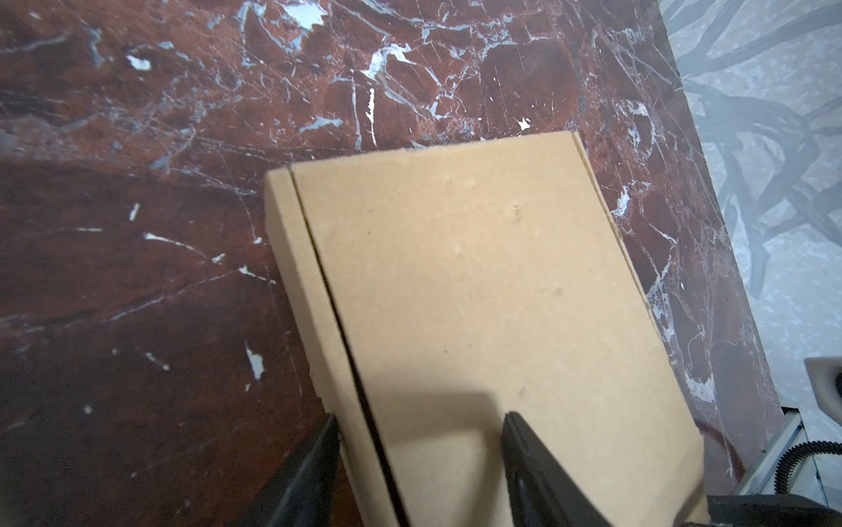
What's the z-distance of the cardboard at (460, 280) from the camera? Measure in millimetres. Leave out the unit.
101
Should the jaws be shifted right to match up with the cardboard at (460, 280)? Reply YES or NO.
YES
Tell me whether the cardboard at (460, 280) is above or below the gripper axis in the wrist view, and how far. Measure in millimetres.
up by 37
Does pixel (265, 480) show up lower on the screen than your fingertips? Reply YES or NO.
YES
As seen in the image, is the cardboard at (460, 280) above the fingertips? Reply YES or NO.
YES
